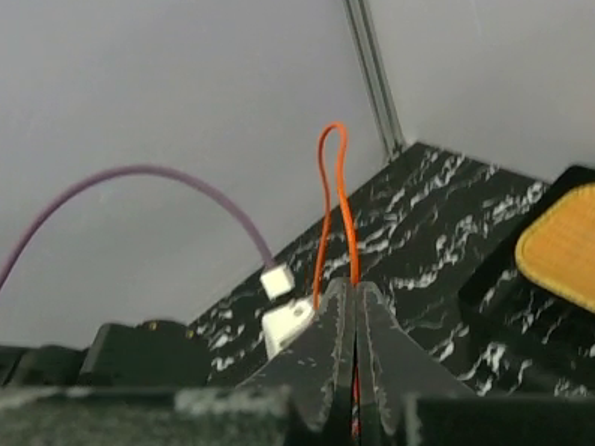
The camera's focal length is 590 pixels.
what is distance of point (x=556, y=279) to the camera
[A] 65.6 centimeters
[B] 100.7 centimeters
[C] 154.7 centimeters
A
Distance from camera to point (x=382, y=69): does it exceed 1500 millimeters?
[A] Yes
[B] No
B
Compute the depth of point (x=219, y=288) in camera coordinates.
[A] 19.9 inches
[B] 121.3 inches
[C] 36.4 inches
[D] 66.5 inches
C
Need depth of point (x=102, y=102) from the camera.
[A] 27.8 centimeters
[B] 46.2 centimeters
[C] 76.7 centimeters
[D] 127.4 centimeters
C
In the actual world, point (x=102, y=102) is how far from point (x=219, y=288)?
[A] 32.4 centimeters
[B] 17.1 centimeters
A
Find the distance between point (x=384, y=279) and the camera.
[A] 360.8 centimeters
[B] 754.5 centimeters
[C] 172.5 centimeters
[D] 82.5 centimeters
D
